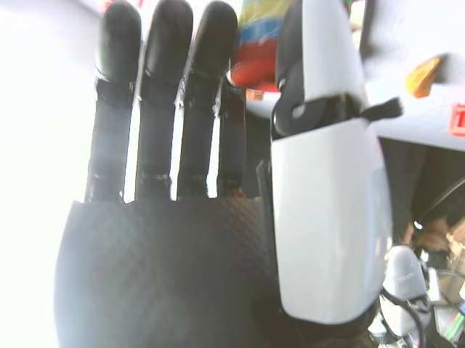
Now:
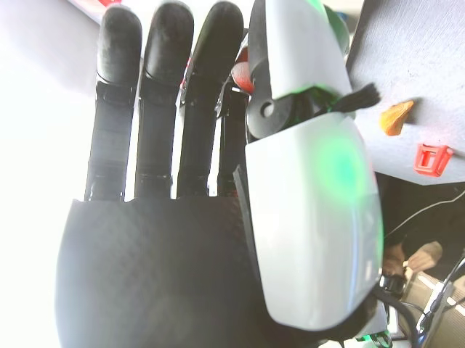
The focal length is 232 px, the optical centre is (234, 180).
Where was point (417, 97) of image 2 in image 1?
[443, 53]
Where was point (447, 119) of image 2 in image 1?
out of view
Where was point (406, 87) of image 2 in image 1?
[429, 44]
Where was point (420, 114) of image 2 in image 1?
[448, 71]
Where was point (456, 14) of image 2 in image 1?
out of view
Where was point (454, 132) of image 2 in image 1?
out of view
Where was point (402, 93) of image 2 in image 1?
[425, 52]
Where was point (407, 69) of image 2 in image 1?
[428, 25]
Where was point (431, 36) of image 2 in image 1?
out of view
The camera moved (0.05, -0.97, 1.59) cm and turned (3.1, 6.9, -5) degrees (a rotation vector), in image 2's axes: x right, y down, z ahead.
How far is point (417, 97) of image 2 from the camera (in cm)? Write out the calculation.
Match in image 1: (443, 53)
Lens distortion: too large to triangulate
Estimated depth ≈ 21.3 cm
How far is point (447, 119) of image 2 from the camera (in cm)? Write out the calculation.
Match in image 1: out of view, so can't triangulate
Estimated depth ≈ 23.5 cm
